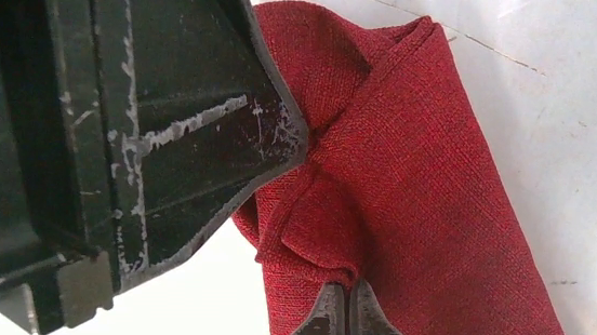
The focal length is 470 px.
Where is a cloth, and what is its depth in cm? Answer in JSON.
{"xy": [392, 213], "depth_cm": 13.6}
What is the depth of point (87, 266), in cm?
6.8
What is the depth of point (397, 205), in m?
0.14
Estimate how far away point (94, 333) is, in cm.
22.2
